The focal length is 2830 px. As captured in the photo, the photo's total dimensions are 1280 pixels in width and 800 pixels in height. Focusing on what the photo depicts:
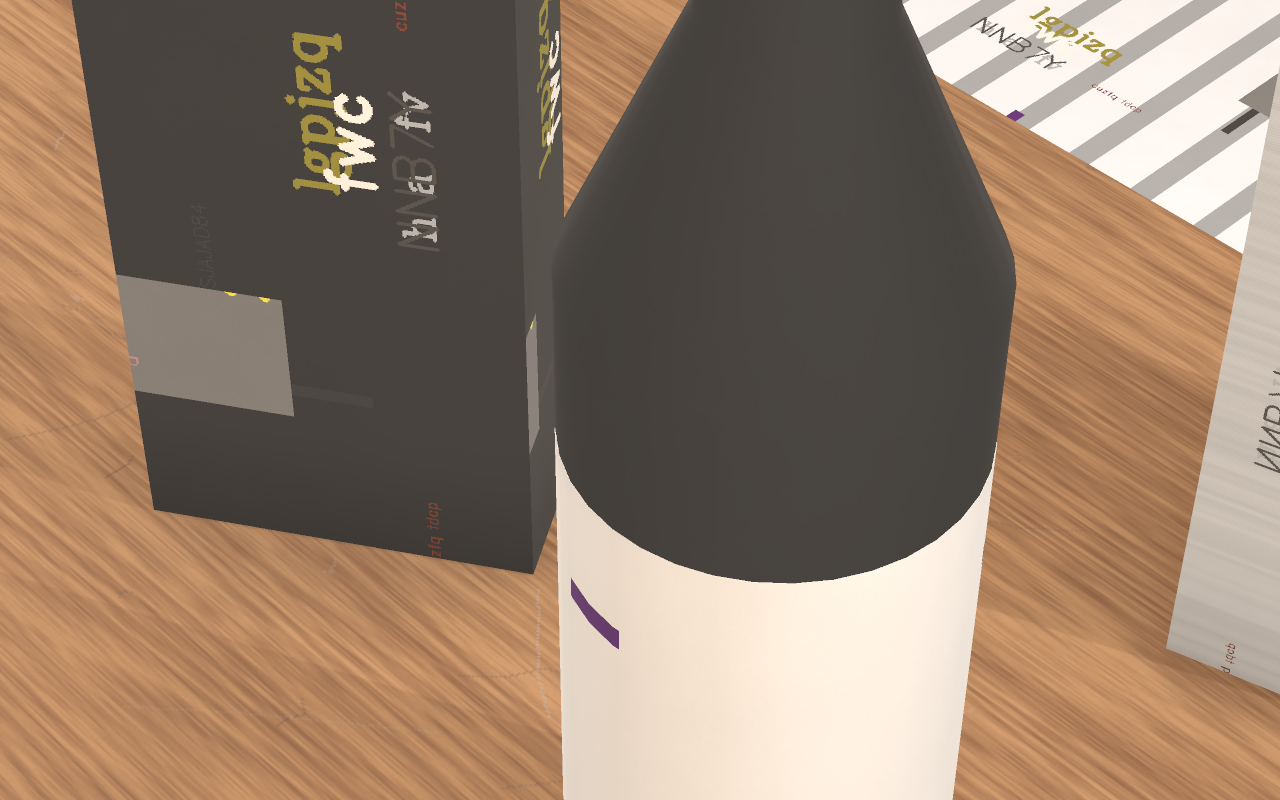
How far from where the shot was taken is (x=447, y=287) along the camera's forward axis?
61.0 centimetres

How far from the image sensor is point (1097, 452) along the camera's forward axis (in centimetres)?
69.8

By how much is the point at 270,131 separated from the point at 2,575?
143 millimetres

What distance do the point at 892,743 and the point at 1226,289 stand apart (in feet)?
0.930

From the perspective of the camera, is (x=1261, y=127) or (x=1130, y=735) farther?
(x=1261, y=127)

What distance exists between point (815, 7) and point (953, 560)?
0.111 m

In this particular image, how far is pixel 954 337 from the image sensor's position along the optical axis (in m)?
0.442

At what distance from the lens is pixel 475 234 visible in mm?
598

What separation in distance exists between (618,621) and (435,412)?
0.536 ft

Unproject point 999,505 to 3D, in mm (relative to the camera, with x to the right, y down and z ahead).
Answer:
(87, 26, 685)

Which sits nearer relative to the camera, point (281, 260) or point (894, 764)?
point (894, 764)

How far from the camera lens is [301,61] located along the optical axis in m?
0.577

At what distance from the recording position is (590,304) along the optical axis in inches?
17.62

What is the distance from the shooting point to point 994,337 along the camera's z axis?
45.0cm

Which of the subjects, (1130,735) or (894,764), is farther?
(1130,735)

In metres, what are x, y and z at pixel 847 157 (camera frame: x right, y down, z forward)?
(0.031, -0.036, 0.423)

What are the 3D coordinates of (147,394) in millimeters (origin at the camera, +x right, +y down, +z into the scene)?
(-114, -1, 655)

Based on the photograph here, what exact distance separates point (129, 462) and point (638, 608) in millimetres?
252

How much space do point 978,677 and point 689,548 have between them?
201mm

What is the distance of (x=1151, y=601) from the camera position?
2.172 feet

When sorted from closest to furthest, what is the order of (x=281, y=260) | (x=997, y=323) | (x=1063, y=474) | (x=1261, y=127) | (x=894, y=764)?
1. (x=997, y=323)
2. (x=894, y=764)
3. (x=281, y=260)
4. (x=1063, y=474)
5. (x=1261, y=127)

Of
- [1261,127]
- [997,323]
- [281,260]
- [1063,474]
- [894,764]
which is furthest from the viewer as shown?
[1261,127]

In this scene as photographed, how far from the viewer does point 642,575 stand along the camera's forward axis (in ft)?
1.543
